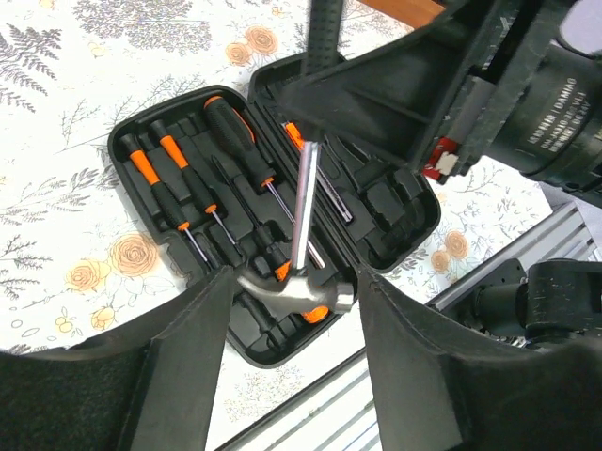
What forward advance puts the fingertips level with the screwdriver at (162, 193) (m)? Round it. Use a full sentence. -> The gripper's remaining advance to be level with the screwdriver at (162, 193) is 0.14 m.
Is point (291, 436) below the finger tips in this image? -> Yes.
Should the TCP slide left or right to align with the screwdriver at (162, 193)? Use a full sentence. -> The screwdriver at (162, 193) lies to the gripper's left.
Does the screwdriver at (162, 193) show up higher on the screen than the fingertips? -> Yes.
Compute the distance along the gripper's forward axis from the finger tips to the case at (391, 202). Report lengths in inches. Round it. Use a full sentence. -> The forward offset of the case at (391, 202) from the gripper's fingertips along the tool axis is 8 in.
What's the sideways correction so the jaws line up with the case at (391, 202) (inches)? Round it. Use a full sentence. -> Seen from the wrist camera, the case at (391, 202) is offset from the fingertips by 4 in to the right.
